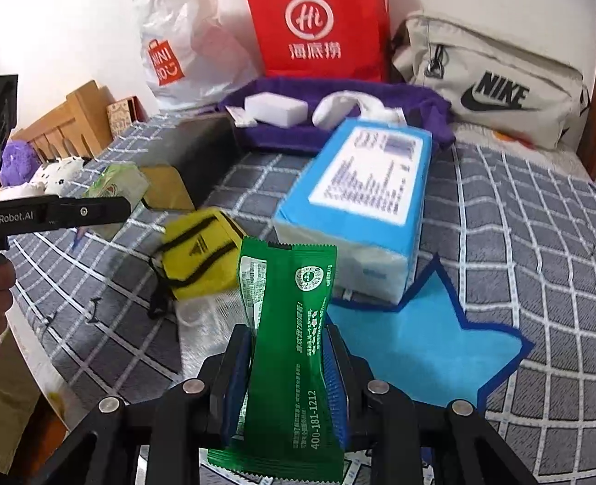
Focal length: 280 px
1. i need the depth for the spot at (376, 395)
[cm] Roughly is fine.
Looking through the camera, the spot at (376, 395) is about 7 centimeters away.
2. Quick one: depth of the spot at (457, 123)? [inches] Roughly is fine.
In this image, the depth of the spot at (457, 123) is roughly 15 inches.
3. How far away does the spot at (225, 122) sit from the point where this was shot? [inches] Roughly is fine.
The spot at (225, 122) lies at roughly 12 inches from the camera.
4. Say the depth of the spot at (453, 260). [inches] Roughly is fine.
The depth of the spot at (453, 260) is 8 inches.
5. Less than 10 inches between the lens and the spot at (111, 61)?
no
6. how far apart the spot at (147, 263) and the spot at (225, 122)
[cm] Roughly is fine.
The segment joining the spot at (147, 263) and the spot at (225, 122) has a length of 18 centimeters.
